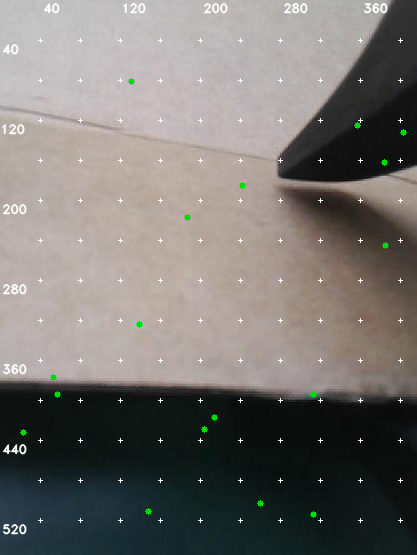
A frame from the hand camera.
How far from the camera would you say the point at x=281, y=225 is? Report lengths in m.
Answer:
The point at x=281, y=225 is at a depth of 0.114m.
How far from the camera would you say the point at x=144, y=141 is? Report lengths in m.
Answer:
The camera depth at the point at x=144, y=141 is 0.141m.
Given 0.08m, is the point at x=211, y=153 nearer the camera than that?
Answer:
no
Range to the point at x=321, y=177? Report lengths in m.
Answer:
Measured from the camera, the point at x=321, y=177 is 0.114m away.
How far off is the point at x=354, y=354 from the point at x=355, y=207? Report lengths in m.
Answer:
The estimated distance from the point at x=354, y=354 to the point at x=355, y=207 is 0.049m.
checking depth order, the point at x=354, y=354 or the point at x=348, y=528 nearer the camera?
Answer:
When the point at x=354, y=354 and the point at x=348, y=528 are compared by distance to the camera, the closer is the point at x=354, y=354.
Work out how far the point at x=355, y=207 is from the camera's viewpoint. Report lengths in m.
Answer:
In camera coordinates, the point at x=355, y=207 has a depth of 0.124m.
